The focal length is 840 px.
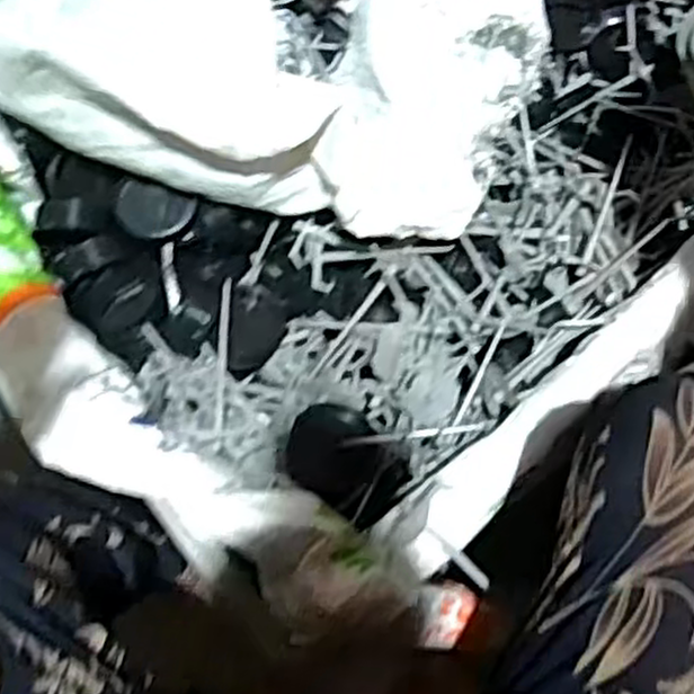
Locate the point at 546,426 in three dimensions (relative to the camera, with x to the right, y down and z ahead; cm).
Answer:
(15.2, 5.8, 63.7)

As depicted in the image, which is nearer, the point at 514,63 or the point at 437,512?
the point at 437,512

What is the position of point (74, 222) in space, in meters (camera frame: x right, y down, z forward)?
(-0.231, -0.110, 0.746)

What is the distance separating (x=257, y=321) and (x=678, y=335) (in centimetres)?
36.5

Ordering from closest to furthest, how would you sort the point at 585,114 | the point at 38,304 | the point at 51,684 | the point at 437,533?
the point at 51,684 < the point at 437,533 < the point at 38,304 < the point at 585,114

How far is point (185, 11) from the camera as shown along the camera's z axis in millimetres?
612

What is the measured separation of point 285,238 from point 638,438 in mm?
432

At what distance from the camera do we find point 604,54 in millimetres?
800

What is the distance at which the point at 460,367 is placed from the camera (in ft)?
2.336

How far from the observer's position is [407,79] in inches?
27.44

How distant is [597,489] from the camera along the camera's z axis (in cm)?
44.2

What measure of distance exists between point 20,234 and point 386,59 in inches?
13.74

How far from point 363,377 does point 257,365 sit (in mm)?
95

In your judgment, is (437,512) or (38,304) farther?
(38,304)

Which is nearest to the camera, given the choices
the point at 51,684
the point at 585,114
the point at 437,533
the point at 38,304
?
the point at 51,684

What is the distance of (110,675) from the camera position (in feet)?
1.666

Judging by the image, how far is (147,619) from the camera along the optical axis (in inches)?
32.92

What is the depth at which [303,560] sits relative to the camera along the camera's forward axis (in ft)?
2.027

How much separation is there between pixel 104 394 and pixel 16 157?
9.31 inches

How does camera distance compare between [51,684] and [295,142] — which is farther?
[295,142]

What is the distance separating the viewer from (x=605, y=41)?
0.794 meters

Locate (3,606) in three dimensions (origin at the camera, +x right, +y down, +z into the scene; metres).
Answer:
(-0.166, 0.124, 0.465)

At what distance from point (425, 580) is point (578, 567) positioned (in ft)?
0.622
